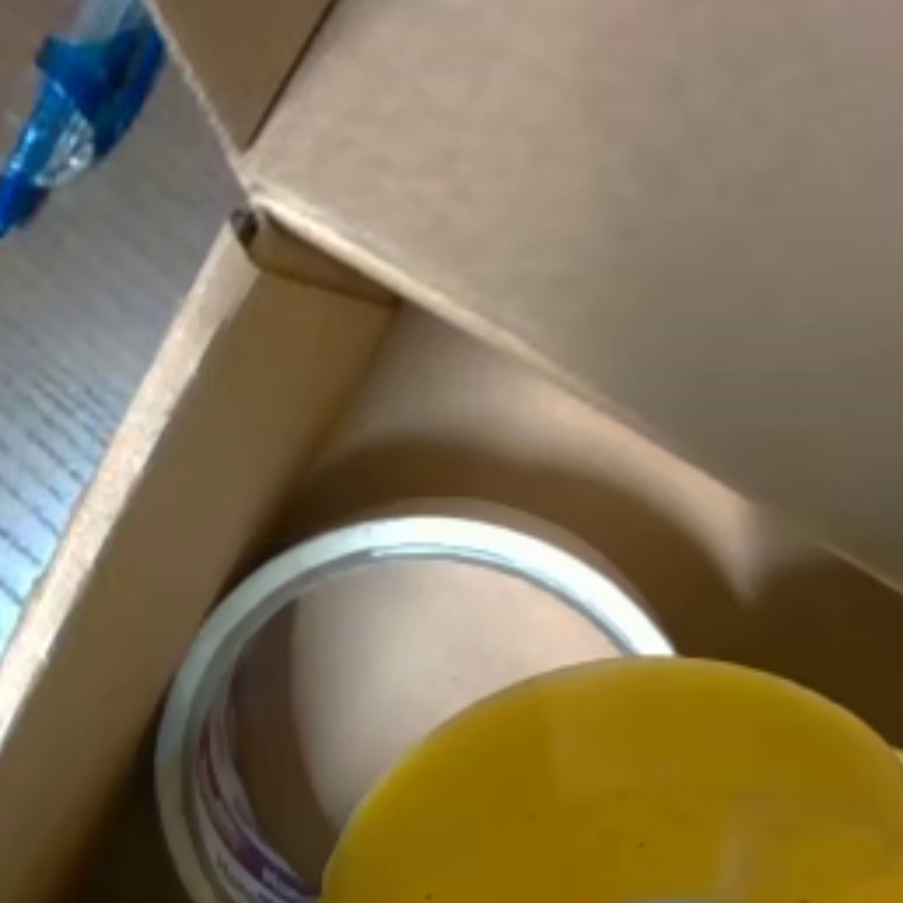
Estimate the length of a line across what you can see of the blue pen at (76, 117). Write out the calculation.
Actual span ≈ 1.5 cm
Edge pixels: (35, 94), (118, 140)
Apparent span = √((118 − 35)² + (140 − 94)²) = 95 px
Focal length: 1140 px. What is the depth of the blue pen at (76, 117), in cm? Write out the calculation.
Distance = focal length × actual span / apparent span = 1140 × 1.5 / 95 = 18.0 cm
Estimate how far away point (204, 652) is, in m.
0.193
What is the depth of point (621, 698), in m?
0.088
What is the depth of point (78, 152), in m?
0.191
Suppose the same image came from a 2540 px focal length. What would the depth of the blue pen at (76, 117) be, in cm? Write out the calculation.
Distance = focal length × actual span / apparent span = 2540 × 1.5 / 95 = 40.1 cm
